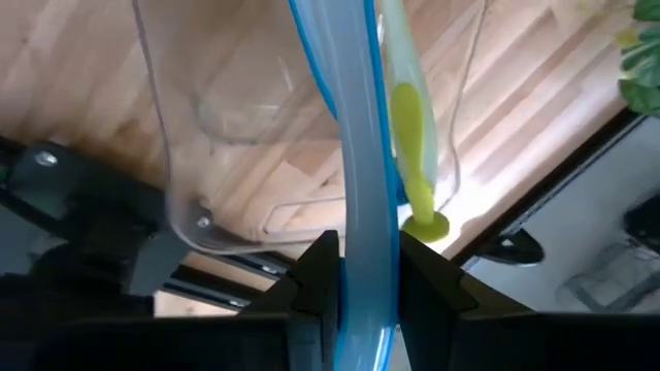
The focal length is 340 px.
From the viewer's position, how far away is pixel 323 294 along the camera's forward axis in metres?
0.065

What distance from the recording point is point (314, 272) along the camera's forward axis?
74mm

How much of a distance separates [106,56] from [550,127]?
403 millimetres

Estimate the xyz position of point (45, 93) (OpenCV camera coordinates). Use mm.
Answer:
(-182, -58, 207)

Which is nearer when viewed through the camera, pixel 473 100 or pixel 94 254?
pixel 94 254

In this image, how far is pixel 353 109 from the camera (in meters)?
0.075

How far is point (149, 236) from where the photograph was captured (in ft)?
0.832

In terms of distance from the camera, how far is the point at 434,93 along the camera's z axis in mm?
292

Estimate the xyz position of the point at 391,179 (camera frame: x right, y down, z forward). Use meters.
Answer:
(0.013, -0.001, 0.079)

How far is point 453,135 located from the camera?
0.325m

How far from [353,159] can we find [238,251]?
266mm

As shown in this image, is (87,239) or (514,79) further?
(514,79)

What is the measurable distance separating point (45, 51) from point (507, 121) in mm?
372

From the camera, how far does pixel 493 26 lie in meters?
0.271

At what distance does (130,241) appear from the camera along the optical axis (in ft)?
0.745

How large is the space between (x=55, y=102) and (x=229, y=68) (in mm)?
111

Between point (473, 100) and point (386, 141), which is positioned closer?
point (386, 141)
